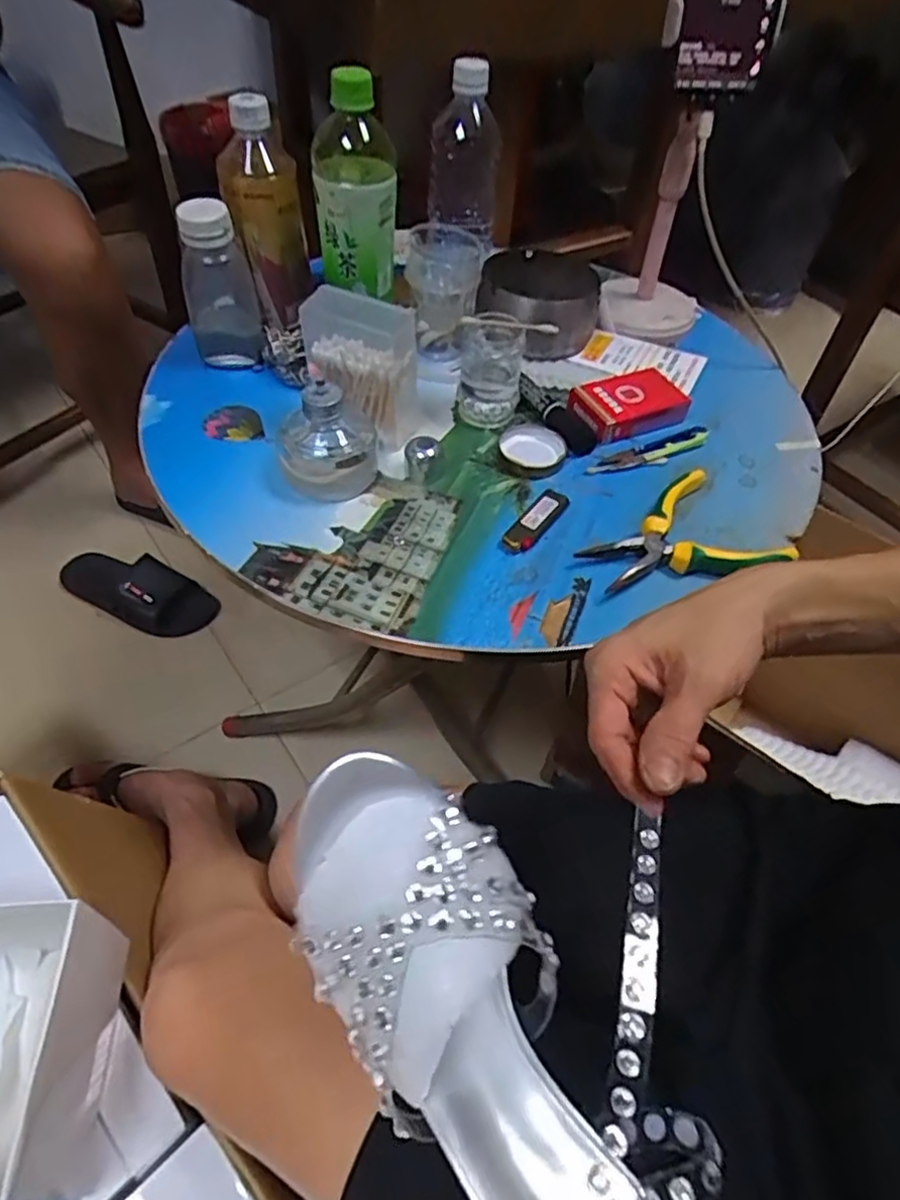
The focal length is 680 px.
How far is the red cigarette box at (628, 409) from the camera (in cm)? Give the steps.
Opposite edges: (579, 417), (681, 390)
Actual size across the view ≈ 8.9 cm
Apparent size = sqrt((681 - 579)^2 + (417 - 390)^2) = 106 px
Distance from the camera = focal length * actual size / apparent size = 680 * 8.9 / 106 = 57.1 cm
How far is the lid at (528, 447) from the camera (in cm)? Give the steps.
Opposite edges: (498, 447), (566, 447)
Actual size across the view ≈ 5.6 cm
Apparent size = 566 - 498 = 68 px
Distance from the camera = focal length * actual size / apparent size = 680 * 5.6 / 68 = 56.0 cm
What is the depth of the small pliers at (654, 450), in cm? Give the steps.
Opposite edges: (587, 473), (708, 433)
Actual size across the view ≈ 10.5 cm
Apparent size = sqrt((708 - 587)^2 + (473 - 433)^2) = 127 px
Distance from the camera = focal length * actual size / apparent size = 680 * 10.5 / 127 = 56.2 cm
